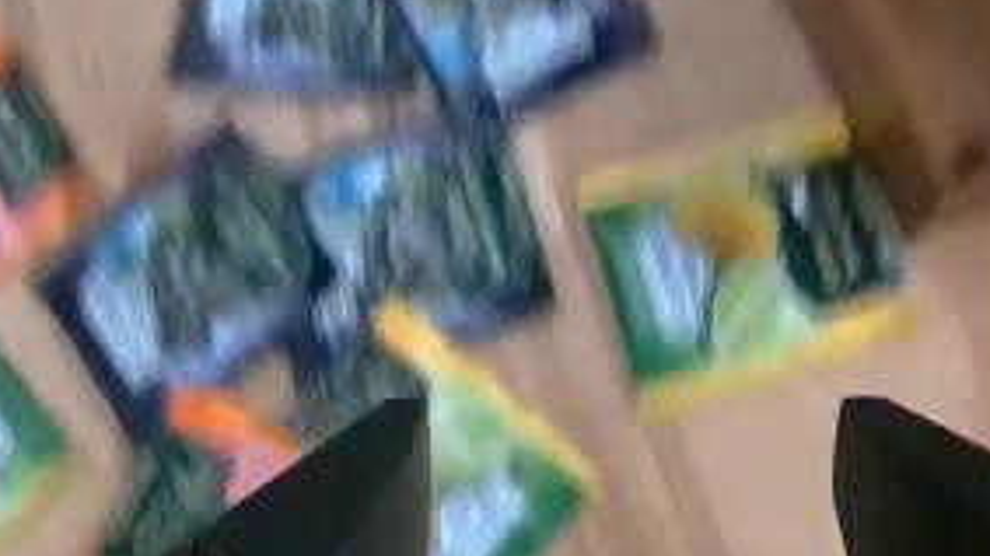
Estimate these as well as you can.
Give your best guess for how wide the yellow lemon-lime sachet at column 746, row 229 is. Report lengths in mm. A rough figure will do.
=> 77
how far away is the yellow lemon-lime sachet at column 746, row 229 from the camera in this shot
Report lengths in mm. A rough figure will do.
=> 304
